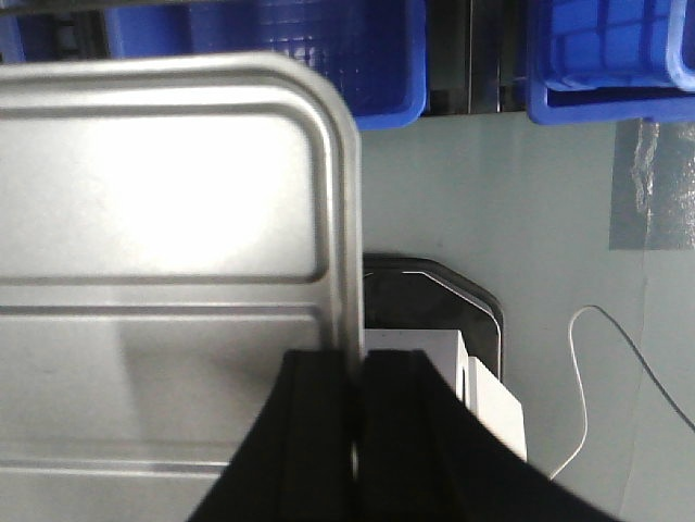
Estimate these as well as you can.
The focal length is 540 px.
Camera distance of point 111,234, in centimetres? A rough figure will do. 11
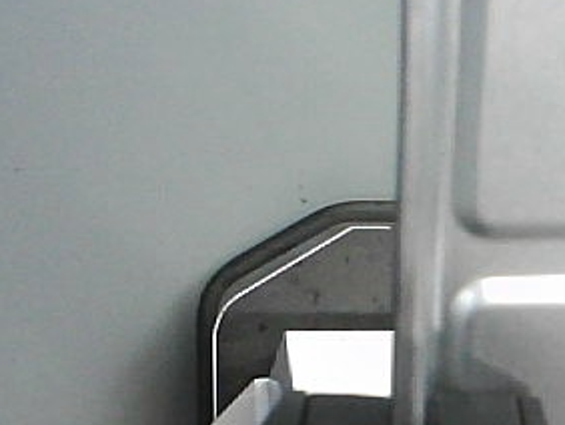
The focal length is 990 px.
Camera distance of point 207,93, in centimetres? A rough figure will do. 94
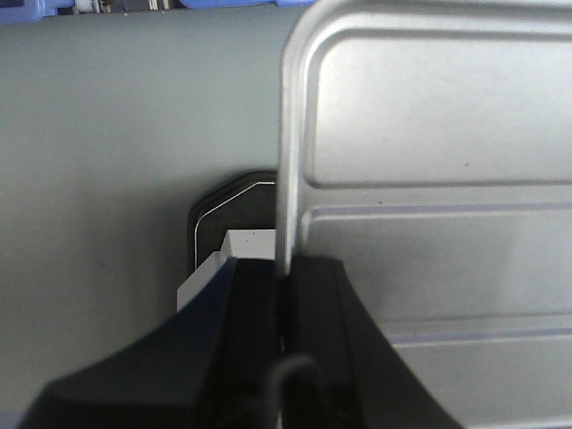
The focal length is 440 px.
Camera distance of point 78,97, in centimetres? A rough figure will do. 87
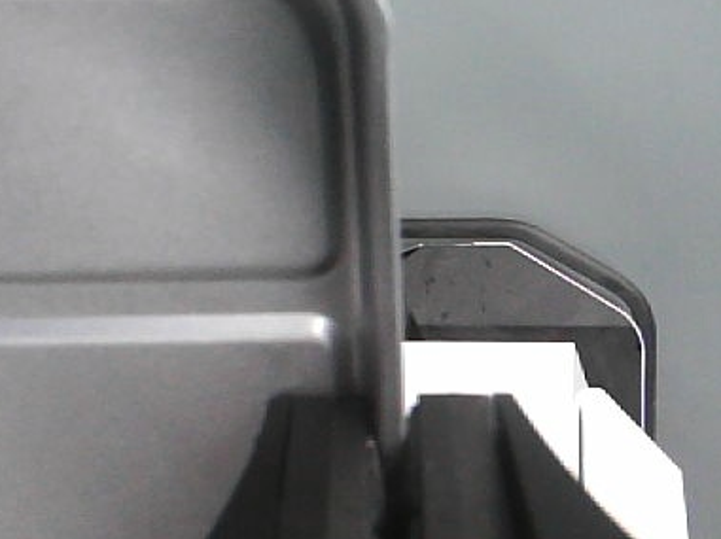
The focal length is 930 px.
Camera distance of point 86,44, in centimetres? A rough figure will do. 10
